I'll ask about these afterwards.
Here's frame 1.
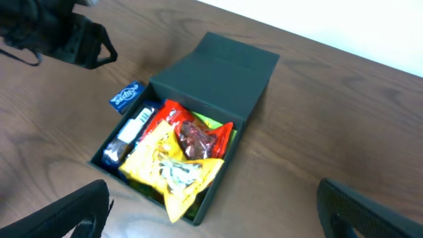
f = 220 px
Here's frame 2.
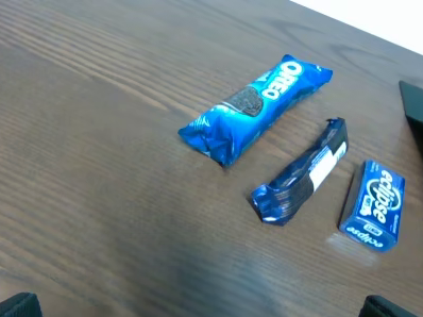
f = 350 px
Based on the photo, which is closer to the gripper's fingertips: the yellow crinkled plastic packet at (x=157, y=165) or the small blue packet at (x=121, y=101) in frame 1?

yellow crinkled plastic packet

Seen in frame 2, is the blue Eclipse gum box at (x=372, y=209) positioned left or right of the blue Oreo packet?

right

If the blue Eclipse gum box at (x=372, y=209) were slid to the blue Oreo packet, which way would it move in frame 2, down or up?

up

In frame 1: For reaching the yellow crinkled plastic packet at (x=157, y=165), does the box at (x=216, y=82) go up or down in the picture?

down

